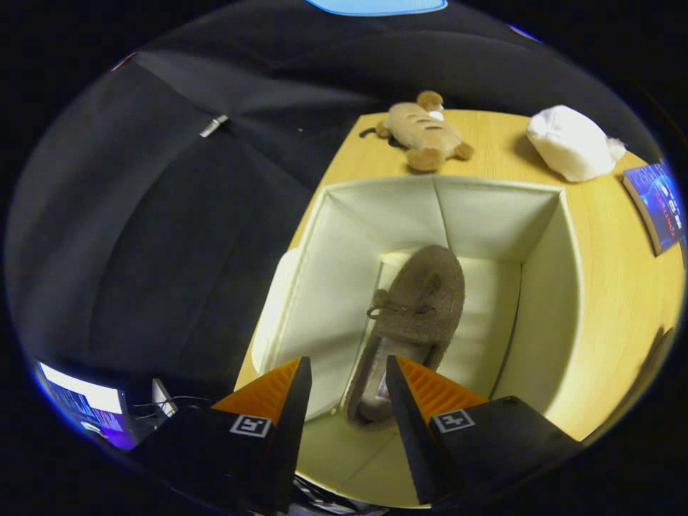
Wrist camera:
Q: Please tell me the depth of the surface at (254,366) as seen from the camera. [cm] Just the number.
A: 35.6
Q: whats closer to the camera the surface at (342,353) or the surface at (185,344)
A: surface at (342,353)
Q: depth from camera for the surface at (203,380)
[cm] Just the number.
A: 65.2
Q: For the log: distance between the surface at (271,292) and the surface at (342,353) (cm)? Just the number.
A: 20.6
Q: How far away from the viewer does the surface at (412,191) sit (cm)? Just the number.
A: 15.5
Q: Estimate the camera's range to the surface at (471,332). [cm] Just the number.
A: 21.9
